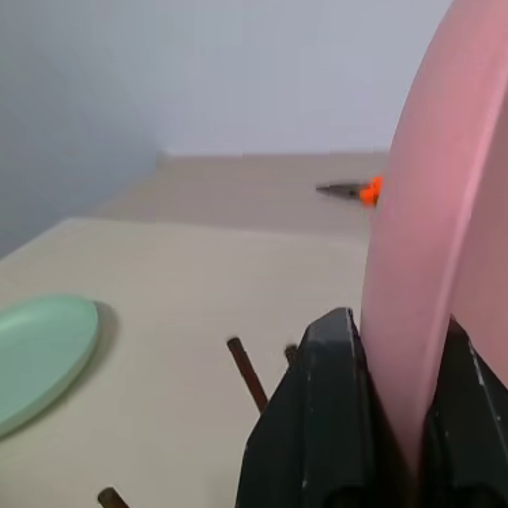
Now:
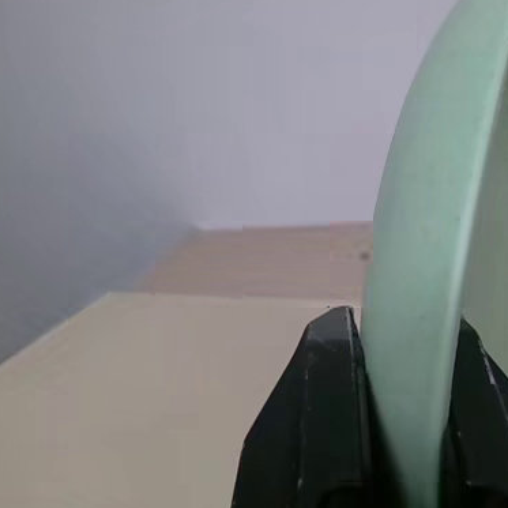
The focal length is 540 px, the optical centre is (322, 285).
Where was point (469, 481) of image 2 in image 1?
on the gripper
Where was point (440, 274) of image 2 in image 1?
moved
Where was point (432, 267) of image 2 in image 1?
moved
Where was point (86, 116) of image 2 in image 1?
[51, 32]
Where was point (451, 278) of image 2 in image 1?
moved
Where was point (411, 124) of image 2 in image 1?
moved
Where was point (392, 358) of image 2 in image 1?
moved
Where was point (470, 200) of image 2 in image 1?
moved
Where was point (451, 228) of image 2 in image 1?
moved
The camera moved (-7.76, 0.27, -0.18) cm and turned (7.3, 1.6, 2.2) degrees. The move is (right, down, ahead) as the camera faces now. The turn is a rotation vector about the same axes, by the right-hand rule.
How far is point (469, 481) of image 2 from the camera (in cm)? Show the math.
In image 1: it moves with the camera, so can't triangulate
Estimated depth ≈ 5.5 cm
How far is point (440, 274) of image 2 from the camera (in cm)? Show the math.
In image 1: it moved, so can't triangulate
Estimated depth ≈ 6.2 cm
